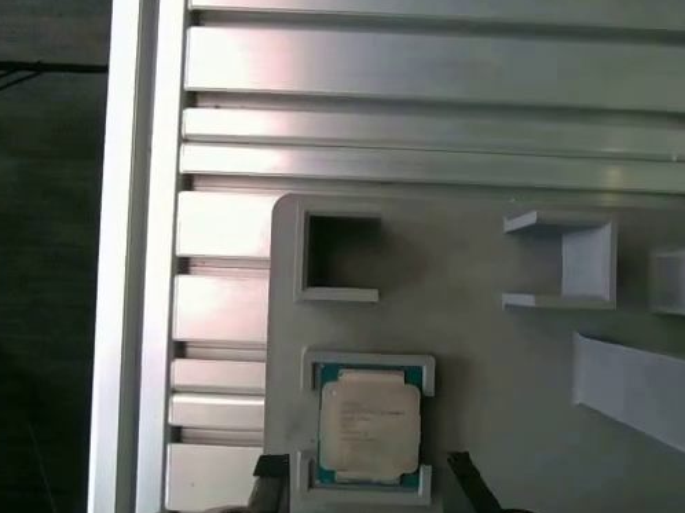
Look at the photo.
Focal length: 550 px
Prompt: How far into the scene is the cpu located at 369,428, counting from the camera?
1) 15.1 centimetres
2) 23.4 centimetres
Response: 2

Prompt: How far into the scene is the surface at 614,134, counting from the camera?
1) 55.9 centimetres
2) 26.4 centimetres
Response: 2

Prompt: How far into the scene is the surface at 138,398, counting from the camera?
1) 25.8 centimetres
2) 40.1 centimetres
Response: 1

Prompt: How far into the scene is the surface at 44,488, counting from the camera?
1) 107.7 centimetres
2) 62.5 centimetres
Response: 1

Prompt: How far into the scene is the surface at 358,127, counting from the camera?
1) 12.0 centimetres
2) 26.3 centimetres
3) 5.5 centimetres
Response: 2

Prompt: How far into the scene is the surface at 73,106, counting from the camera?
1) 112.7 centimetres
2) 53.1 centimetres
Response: 1

